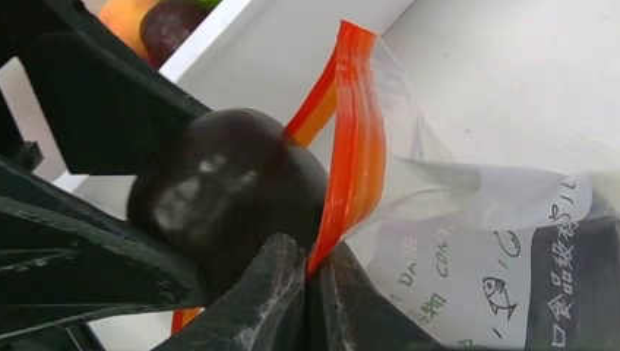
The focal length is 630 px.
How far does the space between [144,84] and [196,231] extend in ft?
0.24

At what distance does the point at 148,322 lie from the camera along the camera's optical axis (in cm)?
50.6

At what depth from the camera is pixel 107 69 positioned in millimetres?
225

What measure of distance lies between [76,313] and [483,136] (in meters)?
0.31

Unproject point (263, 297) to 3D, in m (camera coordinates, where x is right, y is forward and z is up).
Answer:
(-0.008, 0.108, -0.021)

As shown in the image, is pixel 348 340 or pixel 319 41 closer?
pixel 348 340

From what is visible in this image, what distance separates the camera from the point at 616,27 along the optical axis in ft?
1.34

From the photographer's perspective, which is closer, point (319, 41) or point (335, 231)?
point (335, 231)

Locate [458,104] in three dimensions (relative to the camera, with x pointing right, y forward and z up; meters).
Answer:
(0.105, 0.445, 0.050)

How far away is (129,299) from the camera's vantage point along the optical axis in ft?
0.60

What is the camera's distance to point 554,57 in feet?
1.38

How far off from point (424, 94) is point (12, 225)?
13.54 inches

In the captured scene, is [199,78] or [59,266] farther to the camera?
[199,78]

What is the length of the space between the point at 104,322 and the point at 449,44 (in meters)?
0.36

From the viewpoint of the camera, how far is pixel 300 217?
7.32 inches

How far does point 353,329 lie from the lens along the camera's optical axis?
0.305 ft

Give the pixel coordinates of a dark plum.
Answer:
(587, 278)

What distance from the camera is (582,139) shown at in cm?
38.8
